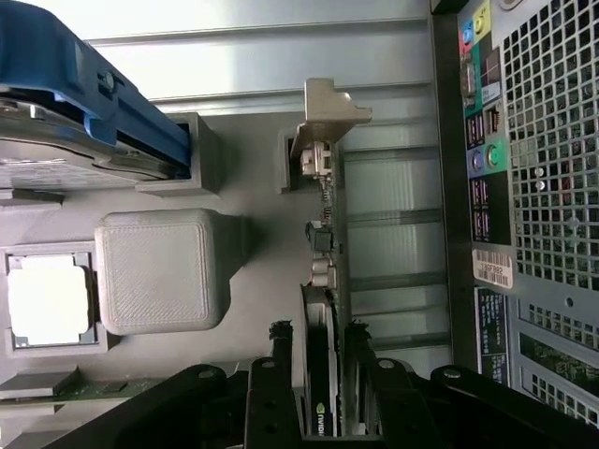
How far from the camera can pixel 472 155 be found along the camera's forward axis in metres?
0.21

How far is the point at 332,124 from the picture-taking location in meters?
0.11

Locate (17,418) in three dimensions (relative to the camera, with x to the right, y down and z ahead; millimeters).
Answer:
(-171, 115, 222)

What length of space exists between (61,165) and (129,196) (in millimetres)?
97

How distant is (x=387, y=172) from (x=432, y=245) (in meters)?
0.05

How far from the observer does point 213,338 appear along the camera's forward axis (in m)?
0.23

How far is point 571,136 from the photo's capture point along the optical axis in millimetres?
136

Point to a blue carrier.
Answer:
(103, 89)

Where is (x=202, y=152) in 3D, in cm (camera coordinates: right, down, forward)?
(-4.9, -3.9, 18.8)

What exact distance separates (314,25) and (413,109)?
79 millimetres

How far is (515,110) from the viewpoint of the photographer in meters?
0.17

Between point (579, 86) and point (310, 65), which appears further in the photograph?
point (310, 65)

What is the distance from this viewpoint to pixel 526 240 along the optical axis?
168mm

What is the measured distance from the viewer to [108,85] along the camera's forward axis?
0.10 m

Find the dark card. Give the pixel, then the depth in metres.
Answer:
(326, 243), 0.154 metres

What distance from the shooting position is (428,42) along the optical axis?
0.22 m

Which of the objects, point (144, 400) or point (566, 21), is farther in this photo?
point (566, 21)

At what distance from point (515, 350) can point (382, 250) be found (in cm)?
9.5

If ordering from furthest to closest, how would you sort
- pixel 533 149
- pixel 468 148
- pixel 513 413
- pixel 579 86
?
1. pixel 468 148
2. pixel 533 149
3. pixel 579 86
4. pixel 513 413
